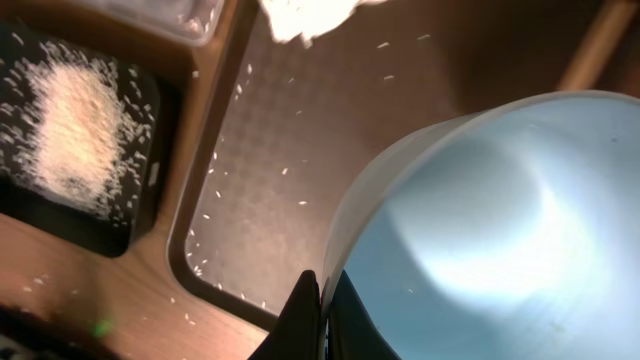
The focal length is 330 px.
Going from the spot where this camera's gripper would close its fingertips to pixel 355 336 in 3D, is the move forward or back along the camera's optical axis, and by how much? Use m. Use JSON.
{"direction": "back", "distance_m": 0.036}

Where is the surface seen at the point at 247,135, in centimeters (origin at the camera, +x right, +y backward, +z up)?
(-6.6, -30.7, 4.1)

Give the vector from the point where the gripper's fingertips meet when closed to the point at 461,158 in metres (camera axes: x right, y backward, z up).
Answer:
(0.051, -0.019, 0.042)

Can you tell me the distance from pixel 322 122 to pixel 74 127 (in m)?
0.263

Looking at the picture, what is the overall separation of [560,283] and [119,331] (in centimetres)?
43.9

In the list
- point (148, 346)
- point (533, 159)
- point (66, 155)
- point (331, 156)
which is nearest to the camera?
point (533, 159)

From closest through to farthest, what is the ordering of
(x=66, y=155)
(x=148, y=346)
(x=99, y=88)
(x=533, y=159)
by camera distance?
(x=533, y=159) → (x=99, y=88) → (x=66, y=155) → (x=148, y=346)

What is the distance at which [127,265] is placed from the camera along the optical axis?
36.1 centimetres

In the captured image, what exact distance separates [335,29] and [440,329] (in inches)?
9.48

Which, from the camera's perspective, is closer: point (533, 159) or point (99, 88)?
point (533, 159)

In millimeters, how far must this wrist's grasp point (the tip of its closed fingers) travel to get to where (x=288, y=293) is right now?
250

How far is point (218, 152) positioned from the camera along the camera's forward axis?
316 mm

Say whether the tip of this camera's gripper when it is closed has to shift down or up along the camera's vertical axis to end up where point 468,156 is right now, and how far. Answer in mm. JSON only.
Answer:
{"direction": "up", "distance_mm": 43}

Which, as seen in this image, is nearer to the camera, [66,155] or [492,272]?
[492,272]

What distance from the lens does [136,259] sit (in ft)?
1.173

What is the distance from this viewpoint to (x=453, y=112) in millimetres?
272

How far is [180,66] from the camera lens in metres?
0.309

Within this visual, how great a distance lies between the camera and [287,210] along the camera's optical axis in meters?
0.314

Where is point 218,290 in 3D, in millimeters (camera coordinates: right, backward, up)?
(-104, -343, -119)

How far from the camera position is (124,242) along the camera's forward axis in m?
0.332

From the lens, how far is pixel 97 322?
38.4 centimetres

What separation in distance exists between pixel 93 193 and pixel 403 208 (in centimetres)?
35.8

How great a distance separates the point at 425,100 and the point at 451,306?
189mm

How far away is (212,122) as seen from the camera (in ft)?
1.018

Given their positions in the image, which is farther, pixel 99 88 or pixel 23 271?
pixel 23 271

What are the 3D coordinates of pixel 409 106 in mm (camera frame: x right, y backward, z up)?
(79, -277, 61)

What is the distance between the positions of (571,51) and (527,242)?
21.0 cm
